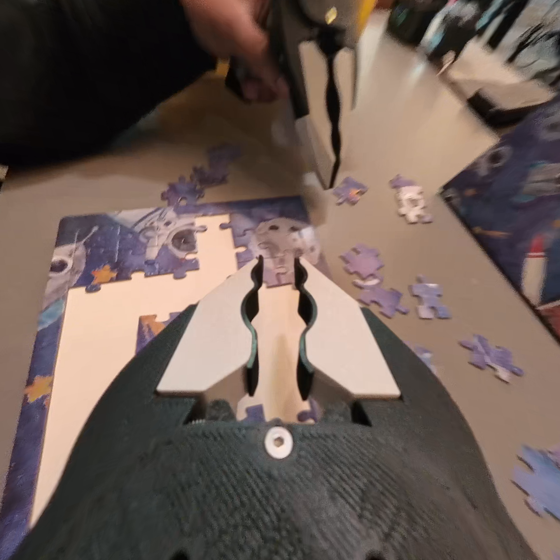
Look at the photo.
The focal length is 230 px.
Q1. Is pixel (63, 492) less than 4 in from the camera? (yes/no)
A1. Yes

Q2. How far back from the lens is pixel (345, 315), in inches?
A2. 3.5 in

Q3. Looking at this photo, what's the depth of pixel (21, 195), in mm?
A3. 207 mm

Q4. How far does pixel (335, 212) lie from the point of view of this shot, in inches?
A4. 9.4 in

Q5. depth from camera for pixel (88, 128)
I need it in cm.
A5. 21.8 cm

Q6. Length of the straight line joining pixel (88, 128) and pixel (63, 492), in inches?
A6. 11.2 in

